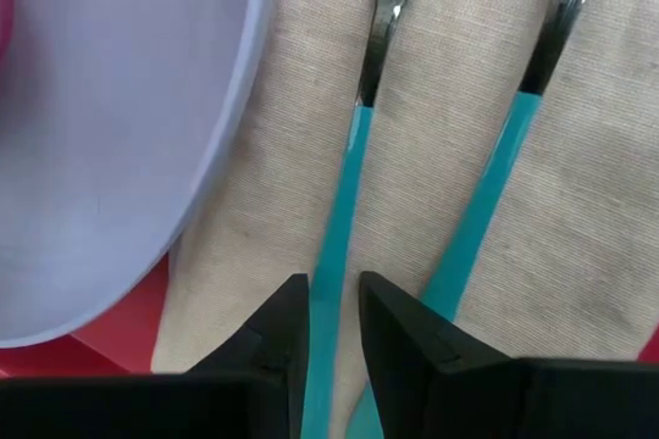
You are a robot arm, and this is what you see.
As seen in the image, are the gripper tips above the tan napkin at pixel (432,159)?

no

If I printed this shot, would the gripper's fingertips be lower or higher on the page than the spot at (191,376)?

higher

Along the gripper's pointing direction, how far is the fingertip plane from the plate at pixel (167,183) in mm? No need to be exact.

28

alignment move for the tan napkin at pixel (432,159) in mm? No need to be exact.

24 to the right; 35 up

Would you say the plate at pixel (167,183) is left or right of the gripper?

left

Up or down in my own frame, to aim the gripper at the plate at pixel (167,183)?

up

